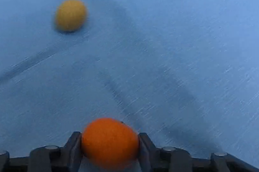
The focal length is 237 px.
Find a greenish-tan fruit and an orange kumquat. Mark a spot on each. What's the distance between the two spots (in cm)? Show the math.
Greenish-tan fruit: at (70, 15), depth: about 19.1 cm
Orange kumquat: at (110, 143), depth: about 12.4 cm
Offset across the image: about 9.5 cm
Depth offset = 19.1 - 12.4 = 6.7 cm
Distance = sqrt(offset across the image^2 + depth offset^2) = sqrt(9.5^2 + 6.7^2) = 11.6 cm
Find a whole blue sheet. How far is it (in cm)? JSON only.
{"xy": [165, 34], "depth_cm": 20.2}
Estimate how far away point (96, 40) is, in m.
0.198
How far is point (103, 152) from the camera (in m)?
0.123
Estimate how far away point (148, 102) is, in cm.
17.5
